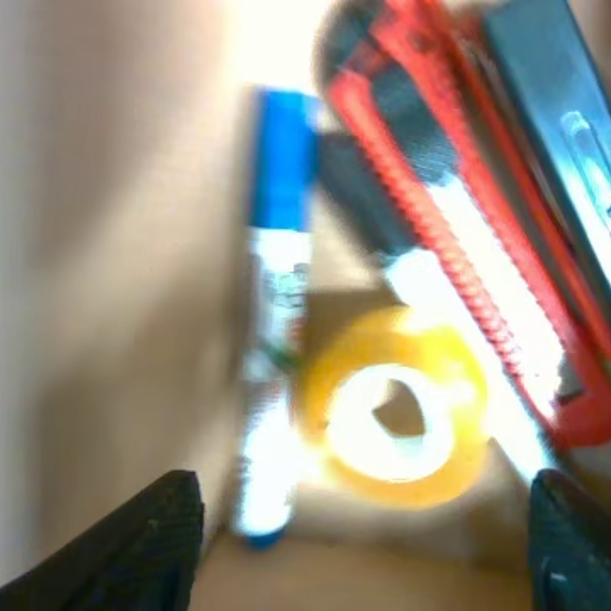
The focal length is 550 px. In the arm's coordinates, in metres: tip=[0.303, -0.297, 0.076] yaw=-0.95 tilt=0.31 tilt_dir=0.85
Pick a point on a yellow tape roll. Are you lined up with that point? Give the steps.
Yellow tape roll: pixel (397, 347)
Where the gripper would land: (369, 382)
Error right in the picture ~ 0.008 m
Error up in the picture ~ 0.011 m
Picture right, in the arm's axes = (cos(yaw), sin(yaw)) = (cos(-0.95), sin(-0.95)) = (0.582, -0.813)
Picture up, in the arm's axes = (-sin(yaw), cos(yaw)) = (0.813, 0.582)
Move = error right * picture right + error up * picture up = 0.008 * (0.582, -0.813) + 0.011 * (0.813, 0.582) = (0.014, 0.000) m
Goal = tip + move = (0.303, -0.297) + (0.014, 0.000) = (0.317, -0.297) m
Distance to move = sqrt(0.014**2 + 0.000**2) = 0.014 m
Lined up (within 0.02 m)? 0.014 < 0.02, so yes
